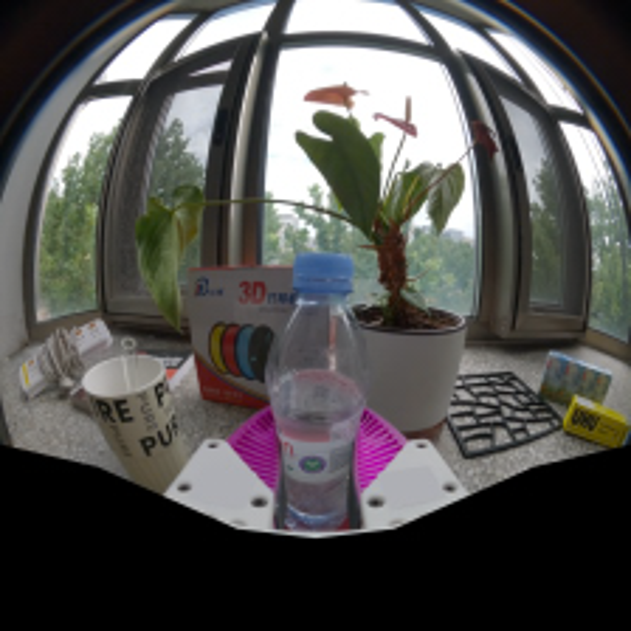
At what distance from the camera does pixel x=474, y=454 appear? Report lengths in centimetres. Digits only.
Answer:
21.5
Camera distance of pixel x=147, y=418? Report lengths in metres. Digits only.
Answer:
0.143
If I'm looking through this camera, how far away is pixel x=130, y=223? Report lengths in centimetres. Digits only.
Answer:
62.2
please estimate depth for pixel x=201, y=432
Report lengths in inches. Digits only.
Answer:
10.9
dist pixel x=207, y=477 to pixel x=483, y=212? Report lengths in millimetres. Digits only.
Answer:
782
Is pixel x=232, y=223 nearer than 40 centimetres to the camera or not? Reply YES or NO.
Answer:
NO
